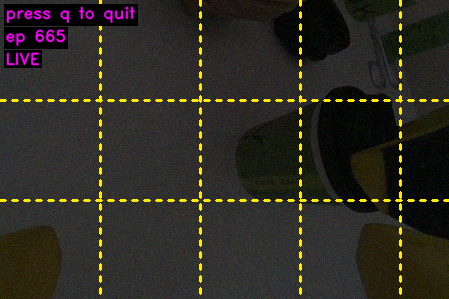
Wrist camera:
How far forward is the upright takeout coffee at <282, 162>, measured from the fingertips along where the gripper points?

Approximately 5.8 inches.

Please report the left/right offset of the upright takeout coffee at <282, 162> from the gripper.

My estimate is 2.2 inches right.

